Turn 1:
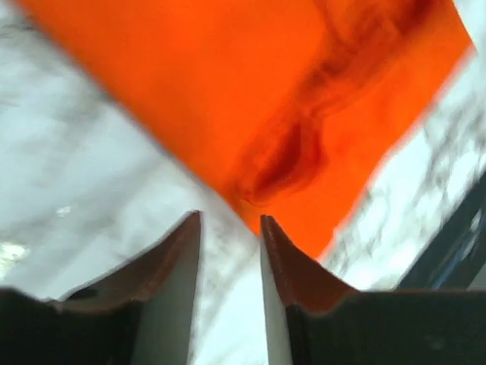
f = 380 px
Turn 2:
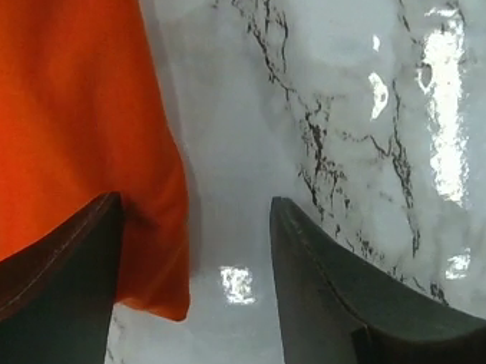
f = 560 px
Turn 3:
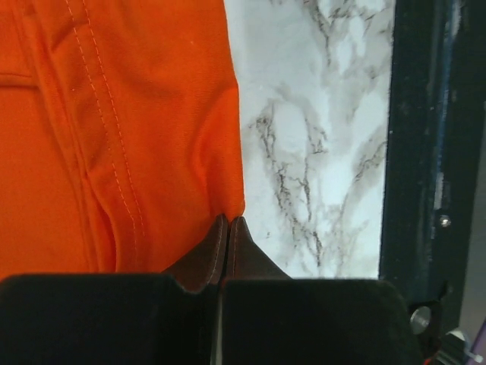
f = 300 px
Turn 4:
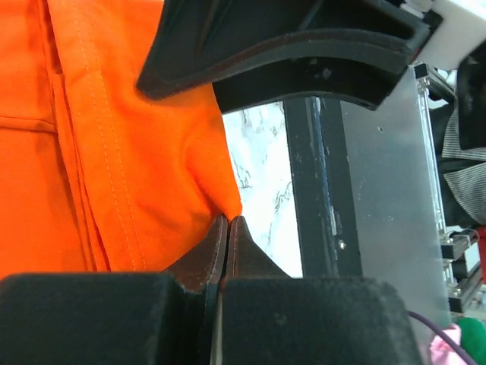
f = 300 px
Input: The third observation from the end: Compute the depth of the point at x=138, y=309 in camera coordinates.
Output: Approximately 16cm.
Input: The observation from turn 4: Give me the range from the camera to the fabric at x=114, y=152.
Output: I'd say 15cm.
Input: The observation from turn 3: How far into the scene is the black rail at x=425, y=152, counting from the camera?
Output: It's 26cm away.
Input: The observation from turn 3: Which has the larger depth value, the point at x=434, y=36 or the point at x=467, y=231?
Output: The point at x=467, y=231 is more distant.
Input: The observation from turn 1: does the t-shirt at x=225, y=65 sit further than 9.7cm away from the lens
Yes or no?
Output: yes
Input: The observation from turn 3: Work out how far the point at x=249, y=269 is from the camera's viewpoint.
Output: The depth is 8cm.
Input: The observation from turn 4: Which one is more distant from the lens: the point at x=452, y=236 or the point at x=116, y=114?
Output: The point at x=452, y=236 is the more distant one.
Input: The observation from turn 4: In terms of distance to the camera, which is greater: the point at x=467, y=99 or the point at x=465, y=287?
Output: The point at x=465, y=287, by depth.
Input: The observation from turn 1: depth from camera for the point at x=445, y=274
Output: I'd say 40cm.
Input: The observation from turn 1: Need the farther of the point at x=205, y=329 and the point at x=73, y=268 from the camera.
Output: The point at x=205, y=329, it's more distant.
